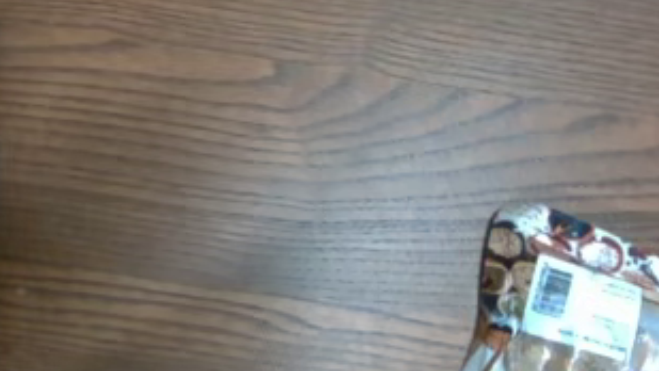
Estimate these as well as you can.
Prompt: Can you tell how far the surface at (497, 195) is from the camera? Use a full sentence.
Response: Relative to the camera, the surface at (497, 195) sits at a depth of 377 millimeters.

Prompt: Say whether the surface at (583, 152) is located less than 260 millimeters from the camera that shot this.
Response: No

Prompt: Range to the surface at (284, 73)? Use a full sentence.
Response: In camera coordinates, the surface at (284, 73) has a depth of 367 millimeters.

